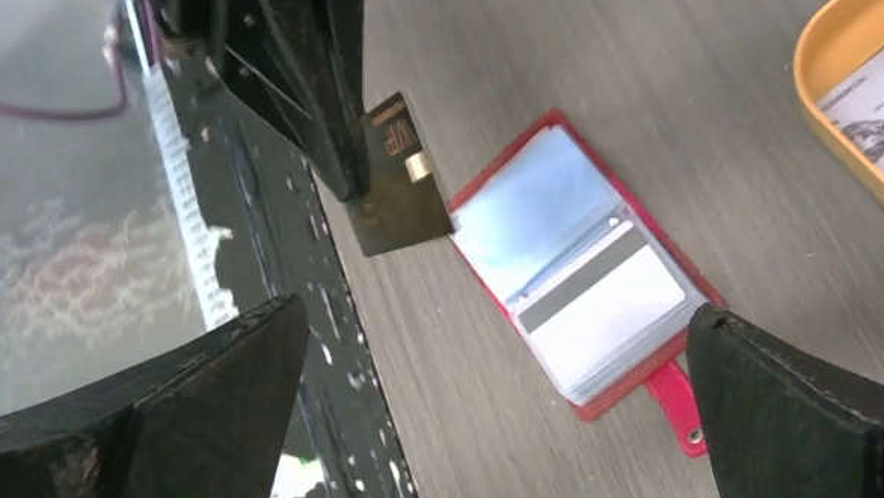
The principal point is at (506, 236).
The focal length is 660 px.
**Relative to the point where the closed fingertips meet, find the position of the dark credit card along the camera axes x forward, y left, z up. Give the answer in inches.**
4.3, 1.5, 1.0

